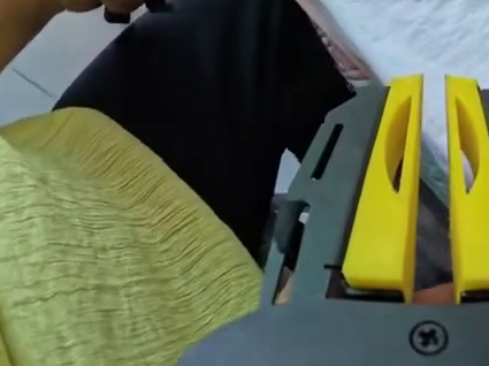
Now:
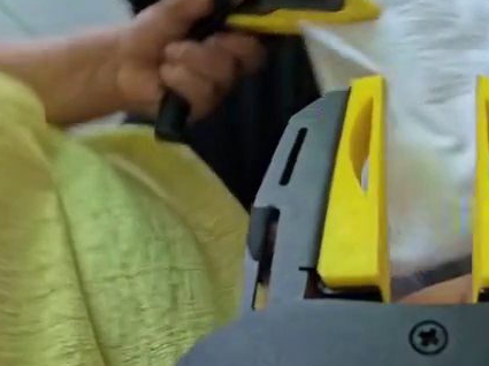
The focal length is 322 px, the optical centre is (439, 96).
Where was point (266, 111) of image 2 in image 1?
[226, 85]
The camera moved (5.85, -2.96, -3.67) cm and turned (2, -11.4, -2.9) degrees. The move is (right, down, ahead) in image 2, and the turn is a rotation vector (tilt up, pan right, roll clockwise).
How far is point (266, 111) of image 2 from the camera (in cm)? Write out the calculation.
In image 1: (226, 85)
Lens distortion: too large to triangulate
Depth ≈ 38.7 cm
